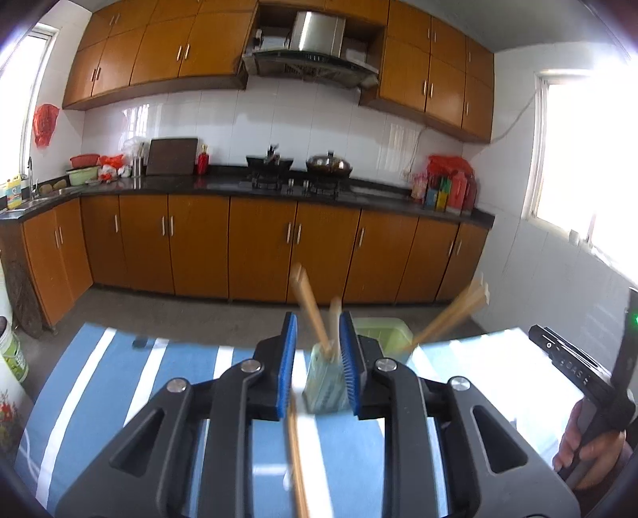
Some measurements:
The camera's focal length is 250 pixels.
pixel (442, 367) vs the green holder at (325, 385) nearer camera = green holder at (325, 385)
true distance pixel (434, 112) to the green holder at (325, 385) (feet) = 6.2
sensor-to-pixel (434, 112) distance (feet) = 4.7
